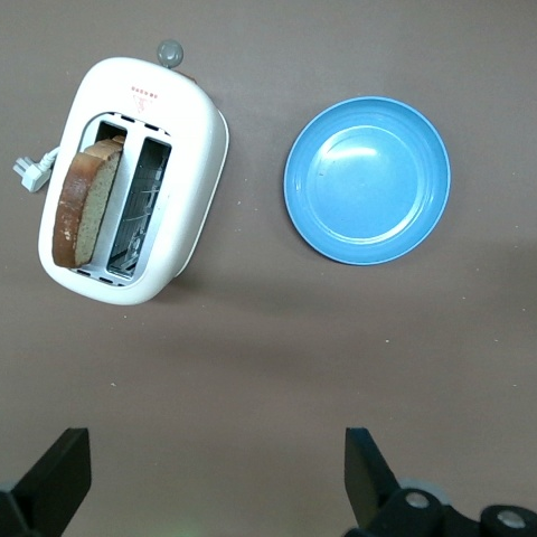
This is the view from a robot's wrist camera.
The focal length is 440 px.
### In which lateral direction, left or right, does the toaster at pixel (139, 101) sit relative to the gripper?
left

### Are the gripper fingertips closer than 1000 millimeters to the plate at pixel (368, 173)? Yes or no?
yes

### How big is the sideways gap from the hand to the slice at pixel (92, 170), and which way in mm?
left 108

### The slice at pixel (92, 170): how far in front of the fingers, along the direction the hand points in mm? Digits only.
179

### If the end effector travels 400 millimeters straight along where it's pointed, does it stop short of the toaster? Yes or no?
no

### Along the hand's up/down axis, how far is the slice at pixel (92, 170) from the gripper's pointing line in mm?
up 126

